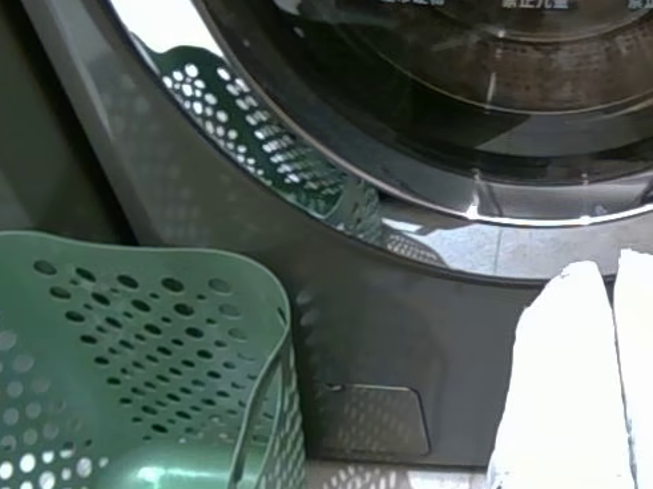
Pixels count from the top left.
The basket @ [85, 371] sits 34.0 inches from the camera.
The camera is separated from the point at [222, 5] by 21.8 inches.
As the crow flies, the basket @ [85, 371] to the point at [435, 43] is 19.3 inches.
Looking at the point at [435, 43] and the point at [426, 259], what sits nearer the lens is the point at [435, 43].
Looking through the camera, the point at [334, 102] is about 23.1 inches away.
